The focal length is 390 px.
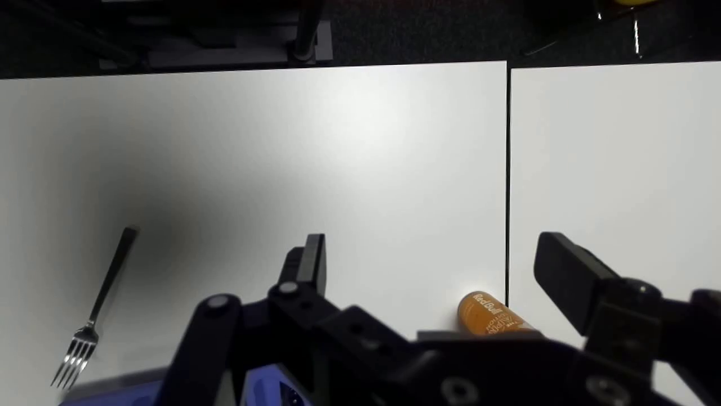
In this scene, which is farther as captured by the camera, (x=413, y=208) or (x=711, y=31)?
(x=711, y=31)

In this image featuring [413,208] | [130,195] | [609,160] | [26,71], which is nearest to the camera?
[130,195]

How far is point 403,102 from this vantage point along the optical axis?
484 millimetres

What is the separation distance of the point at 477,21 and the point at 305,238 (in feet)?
4.108

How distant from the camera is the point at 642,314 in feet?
0.325

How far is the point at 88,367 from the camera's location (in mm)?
464

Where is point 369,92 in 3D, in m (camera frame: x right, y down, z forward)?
(0.018, -0.135, 0.474)

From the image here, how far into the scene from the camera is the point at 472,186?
20.45 inches

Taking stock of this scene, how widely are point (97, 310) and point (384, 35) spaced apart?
1205 mm

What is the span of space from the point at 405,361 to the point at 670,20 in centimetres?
203.5

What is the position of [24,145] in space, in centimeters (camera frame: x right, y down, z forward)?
(-35.4, -6.1, 41.4)

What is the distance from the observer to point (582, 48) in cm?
147.6

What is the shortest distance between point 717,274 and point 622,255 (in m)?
0.190

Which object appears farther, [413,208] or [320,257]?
[413,208]

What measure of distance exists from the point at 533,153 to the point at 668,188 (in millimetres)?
236

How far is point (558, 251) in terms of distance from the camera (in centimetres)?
14.4

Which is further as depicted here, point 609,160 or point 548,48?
point 548,48

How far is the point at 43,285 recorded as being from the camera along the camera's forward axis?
1.442 feet

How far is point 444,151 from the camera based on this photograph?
0.504 m

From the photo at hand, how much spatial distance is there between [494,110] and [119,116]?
0.453 meters

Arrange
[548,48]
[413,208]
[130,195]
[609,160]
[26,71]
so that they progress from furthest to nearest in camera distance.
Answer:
[548,48] → [26,71] → [609,160] → [413,208] → [130,195]

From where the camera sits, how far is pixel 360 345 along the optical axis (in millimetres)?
84

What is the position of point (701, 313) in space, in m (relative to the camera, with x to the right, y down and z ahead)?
(0.093, 0.030, 0.104)
